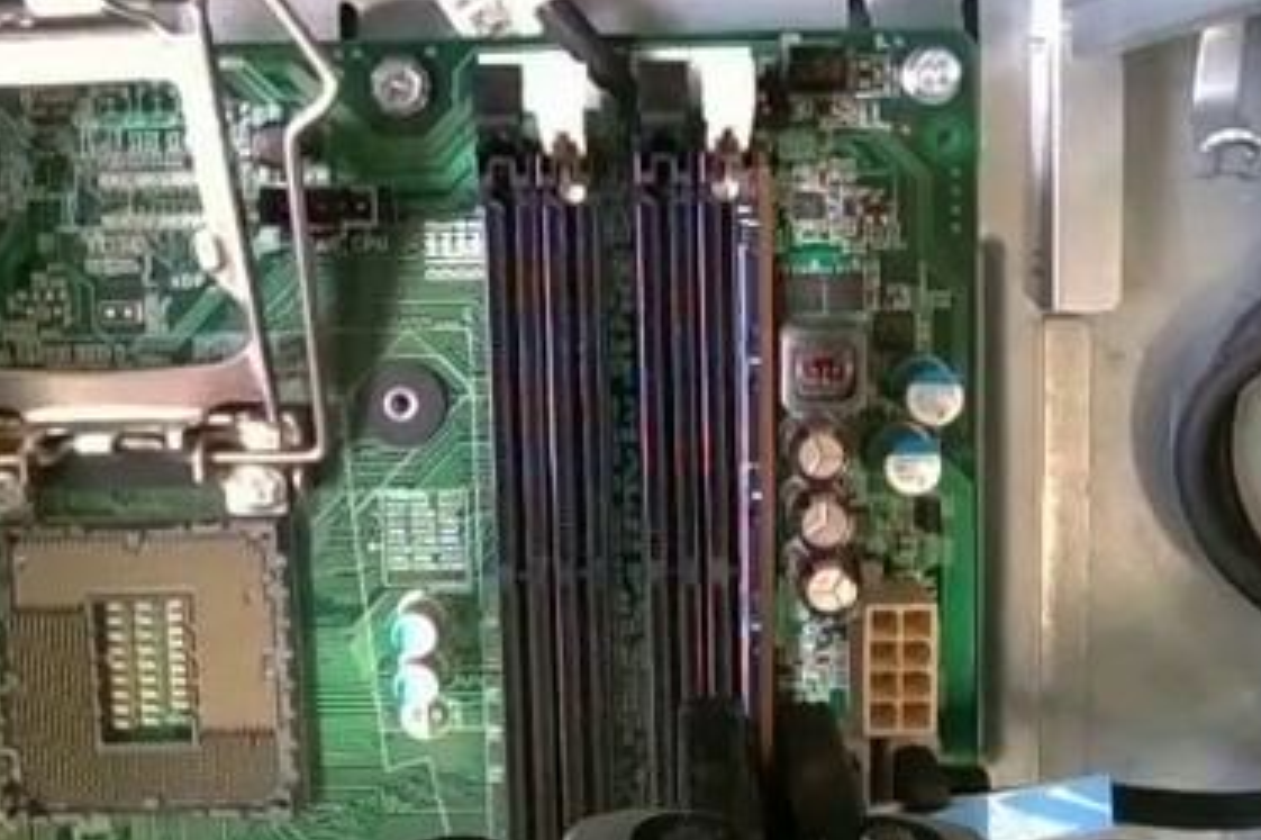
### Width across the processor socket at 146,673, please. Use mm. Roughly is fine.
40

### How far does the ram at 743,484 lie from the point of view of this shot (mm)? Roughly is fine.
178

